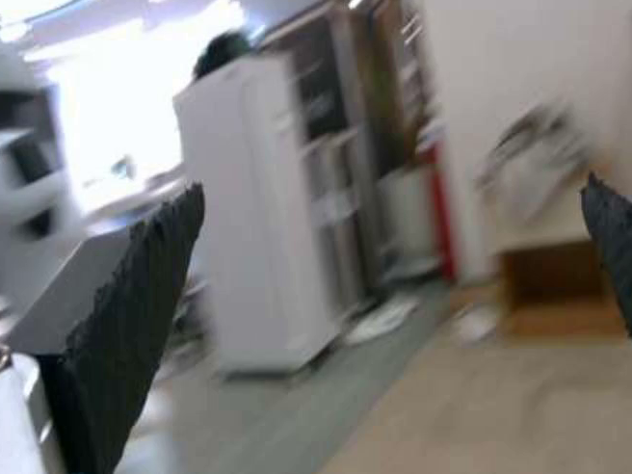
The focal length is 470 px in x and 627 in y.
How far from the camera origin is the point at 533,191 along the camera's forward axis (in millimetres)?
1490

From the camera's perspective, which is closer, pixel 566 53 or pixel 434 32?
pixel 566 53

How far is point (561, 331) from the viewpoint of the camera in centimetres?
155.7

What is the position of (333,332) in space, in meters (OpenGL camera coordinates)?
(0.087, -0.316, -2.111)

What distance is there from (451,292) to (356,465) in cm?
113.8

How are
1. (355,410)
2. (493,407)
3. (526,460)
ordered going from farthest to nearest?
(355,410), (493,407), (526,460)

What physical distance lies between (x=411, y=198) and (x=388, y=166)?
275 mm

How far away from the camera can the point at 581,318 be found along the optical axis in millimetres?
1507

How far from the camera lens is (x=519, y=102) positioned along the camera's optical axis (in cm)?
199.2

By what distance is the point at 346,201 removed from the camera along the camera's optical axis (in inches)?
95.02

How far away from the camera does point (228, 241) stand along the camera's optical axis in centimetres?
215.8

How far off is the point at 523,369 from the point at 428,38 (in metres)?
1.254

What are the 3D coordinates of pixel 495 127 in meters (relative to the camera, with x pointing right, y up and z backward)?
(0.833, 0.380, -2.079)

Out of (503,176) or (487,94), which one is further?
(487,94)

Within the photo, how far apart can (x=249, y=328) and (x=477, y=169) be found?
1.193 metres

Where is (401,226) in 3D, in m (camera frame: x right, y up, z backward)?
(0.496, 0.047, -2.659)

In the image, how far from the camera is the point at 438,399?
4.975ft

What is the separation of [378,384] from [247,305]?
2.234ft

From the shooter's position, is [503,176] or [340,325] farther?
[340,325]

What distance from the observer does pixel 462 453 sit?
1.241 metres

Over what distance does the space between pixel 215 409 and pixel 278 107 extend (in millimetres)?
1039

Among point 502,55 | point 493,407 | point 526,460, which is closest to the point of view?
point 526,460

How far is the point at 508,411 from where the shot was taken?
1.319 metres
